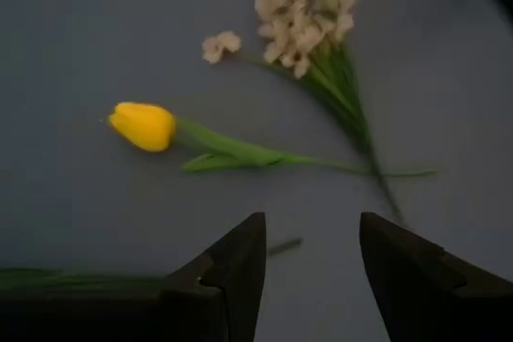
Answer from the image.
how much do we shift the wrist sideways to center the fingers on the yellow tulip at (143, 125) Left by 11.3 centimetres
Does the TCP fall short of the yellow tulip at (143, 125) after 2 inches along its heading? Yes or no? Yes
